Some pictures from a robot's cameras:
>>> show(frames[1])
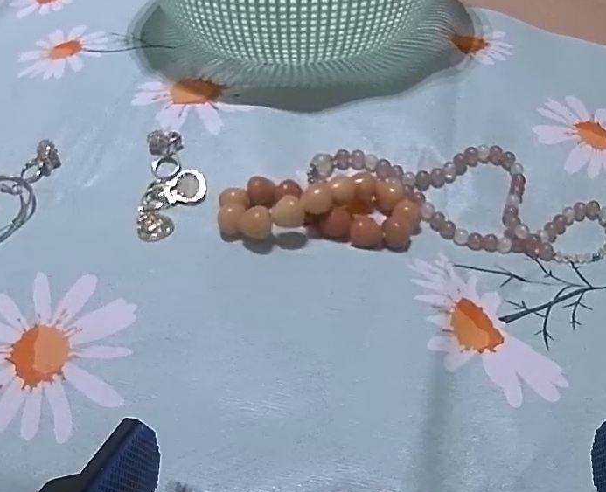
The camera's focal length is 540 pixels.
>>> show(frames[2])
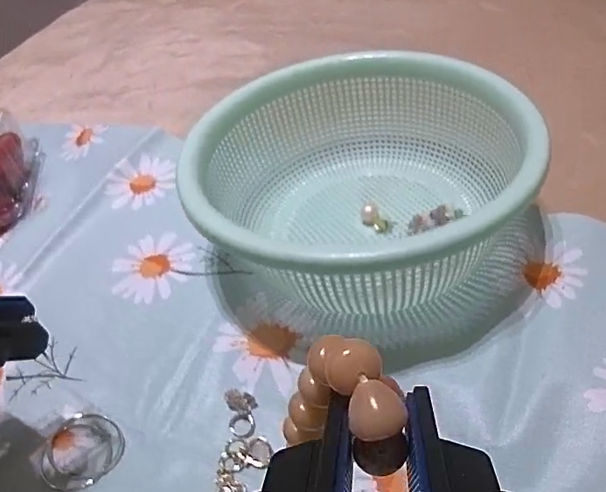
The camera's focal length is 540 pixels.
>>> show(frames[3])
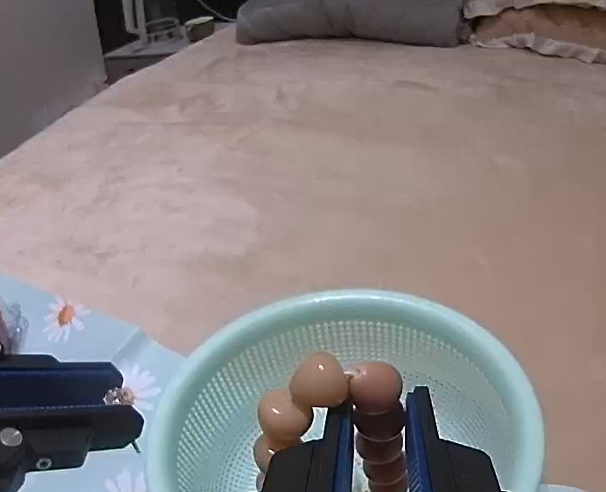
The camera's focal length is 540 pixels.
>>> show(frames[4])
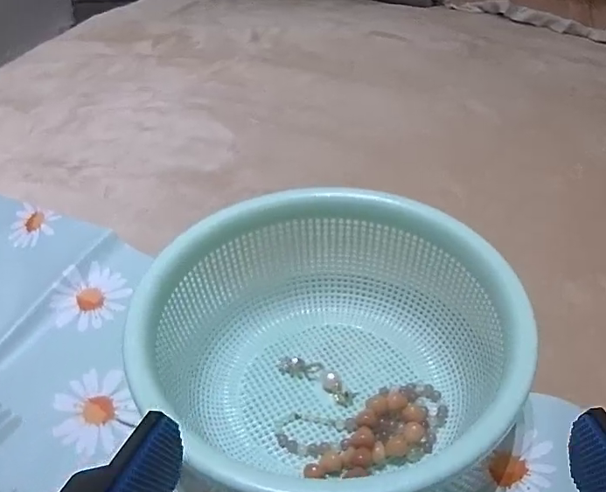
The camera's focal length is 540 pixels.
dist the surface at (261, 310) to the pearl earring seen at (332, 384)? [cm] 7
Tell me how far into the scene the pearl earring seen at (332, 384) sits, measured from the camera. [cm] 32
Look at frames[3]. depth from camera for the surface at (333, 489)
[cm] 8
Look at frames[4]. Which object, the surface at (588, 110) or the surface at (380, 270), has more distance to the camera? surface at (588, 110)
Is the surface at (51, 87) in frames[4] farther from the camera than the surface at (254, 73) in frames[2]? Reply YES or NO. YES.
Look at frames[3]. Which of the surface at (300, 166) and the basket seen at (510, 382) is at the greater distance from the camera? surface at (300, 166)
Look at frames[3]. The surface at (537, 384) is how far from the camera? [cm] 35
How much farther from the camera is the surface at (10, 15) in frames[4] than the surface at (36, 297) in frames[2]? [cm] 145
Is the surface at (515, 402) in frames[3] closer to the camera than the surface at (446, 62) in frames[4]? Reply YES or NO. YES.
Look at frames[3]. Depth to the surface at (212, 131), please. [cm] 82
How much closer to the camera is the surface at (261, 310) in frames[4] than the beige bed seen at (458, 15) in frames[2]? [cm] 27
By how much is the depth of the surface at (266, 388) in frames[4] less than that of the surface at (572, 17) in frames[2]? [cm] 30
